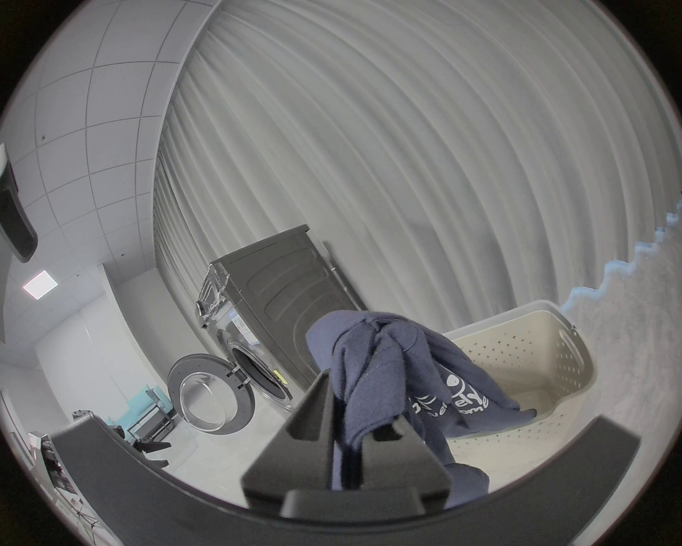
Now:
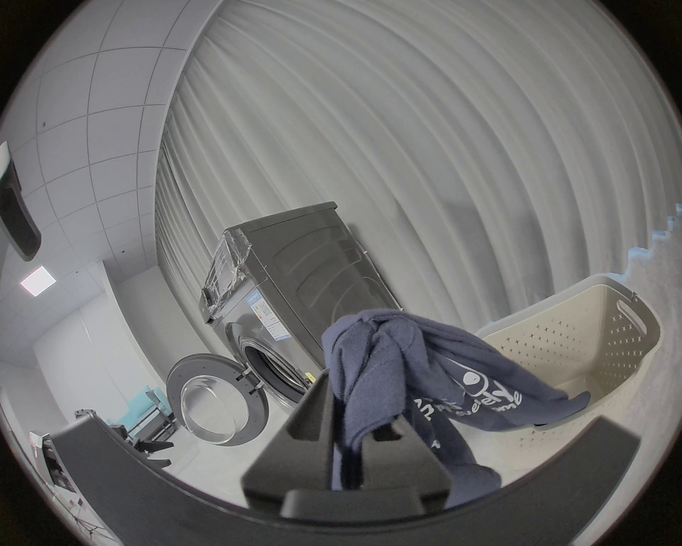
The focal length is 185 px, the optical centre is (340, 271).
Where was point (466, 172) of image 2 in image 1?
[426, 196]
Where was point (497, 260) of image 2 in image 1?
[457, 277]
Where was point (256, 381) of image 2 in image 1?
[243, 377]
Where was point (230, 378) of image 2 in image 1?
[222, 374]
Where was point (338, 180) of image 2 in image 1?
[314, 201]
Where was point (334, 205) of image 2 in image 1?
[306, 228]
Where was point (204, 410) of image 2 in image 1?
[200, 404]
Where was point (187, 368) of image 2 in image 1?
[185, 366]
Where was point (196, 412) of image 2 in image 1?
[194, 406]
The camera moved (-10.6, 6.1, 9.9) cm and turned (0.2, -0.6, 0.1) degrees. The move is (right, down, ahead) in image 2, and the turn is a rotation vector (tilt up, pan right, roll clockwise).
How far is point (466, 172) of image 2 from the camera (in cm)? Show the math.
Same point in image 1: (426, 196)
Lens distortion: too large to triangulate
Estimated depth ≈ 49.2 cm
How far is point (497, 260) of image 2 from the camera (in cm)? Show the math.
Same point in image 1: (457, 277)
Lens distortion: too large to triangulate
Estimated depth ≈ 53.7 cm
